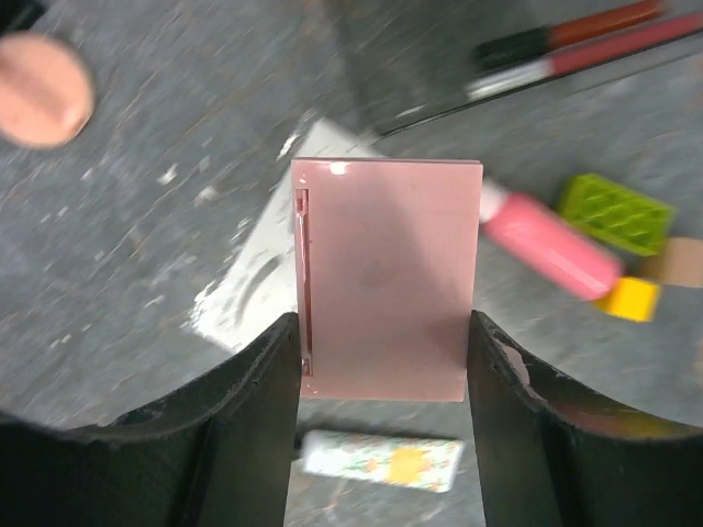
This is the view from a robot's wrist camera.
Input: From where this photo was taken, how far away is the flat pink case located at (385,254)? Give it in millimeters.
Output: about 131 mm
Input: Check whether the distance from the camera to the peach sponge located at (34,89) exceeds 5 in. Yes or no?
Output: yes
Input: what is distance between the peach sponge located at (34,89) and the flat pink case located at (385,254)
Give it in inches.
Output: about 10.0 in
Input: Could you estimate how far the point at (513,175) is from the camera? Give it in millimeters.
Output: about 301 mm
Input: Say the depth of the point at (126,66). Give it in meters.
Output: about 0.287 m
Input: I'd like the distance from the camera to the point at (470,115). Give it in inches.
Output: about 11.6 in
